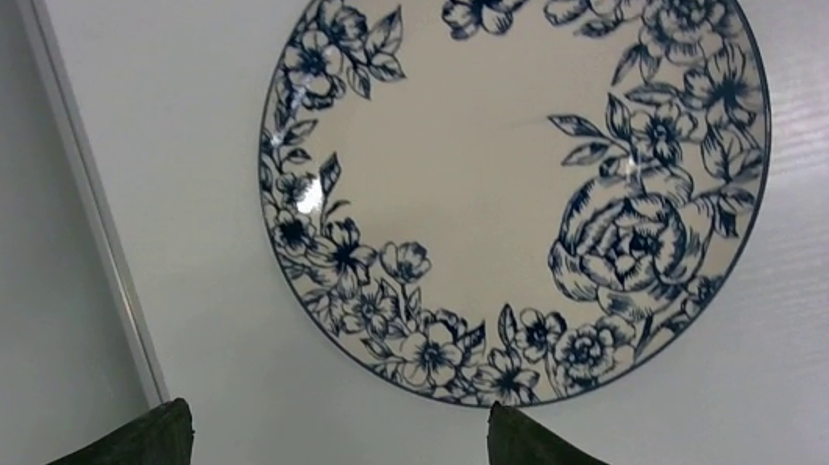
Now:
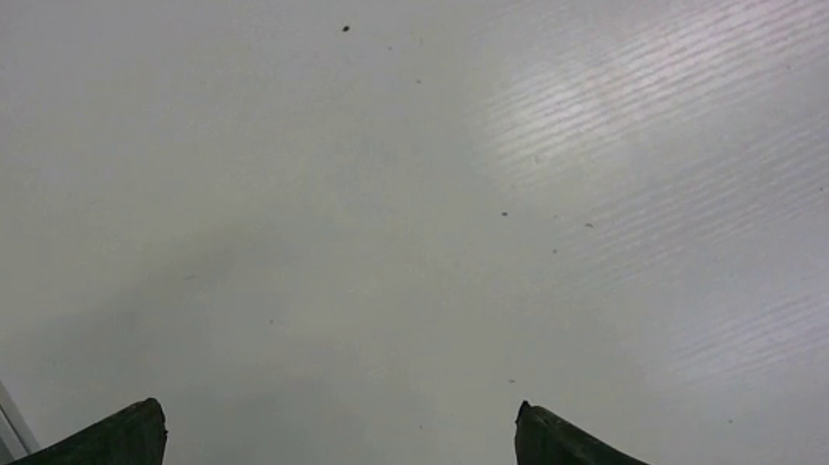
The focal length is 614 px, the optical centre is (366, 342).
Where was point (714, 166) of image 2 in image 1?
out of view
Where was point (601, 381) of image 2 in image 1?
[738, 410]
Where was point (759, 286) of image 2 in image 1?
out of view
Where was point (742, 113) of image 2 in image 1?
out of view
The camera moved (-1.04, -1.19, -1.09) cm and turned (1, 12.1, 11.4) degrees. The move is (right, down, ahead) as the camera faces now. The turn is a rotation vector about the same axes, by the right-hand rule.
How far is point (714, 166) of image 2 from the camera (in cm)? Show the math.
Match in image 1: out of view, so can't triangulate
Depth ≈ 28.3 cm
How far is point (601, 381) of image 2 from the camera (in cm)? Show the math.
Match in image 1: (738, 410)
Lens distortion: small
With the camera's turn undone = (738, 410) rotated by (-1, -12.1, -11.4) degrees = (586, 358)
Parallax in y = 358 - 381 = -23 px
Pixels from centre = 358 - 342 = 16 px
Depth = (focal length * move down - pixels from centre * move ahead) / parallax = (614 * (-1.19) - 16 * (-1.09)) / (-23) = (-730.66 - (-17.44)) / (-23) = -713.22 / (-23) = 31.0 cm
